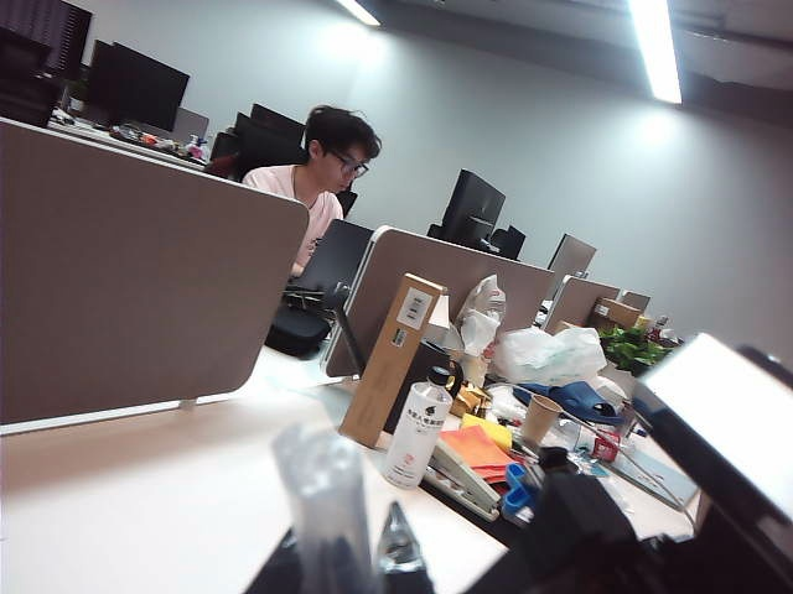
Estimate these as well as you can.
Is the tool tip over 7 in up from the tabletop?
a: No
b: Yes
b: Yes
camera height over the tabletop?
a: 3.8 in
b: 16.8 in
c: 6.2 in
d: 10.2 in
b: 16.8 in
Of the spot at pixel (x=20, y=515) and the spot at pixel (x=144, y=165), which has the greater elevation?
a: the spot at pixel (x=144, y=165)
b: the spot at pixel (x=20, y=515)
a: the spot at pixel (x=144, y=165)
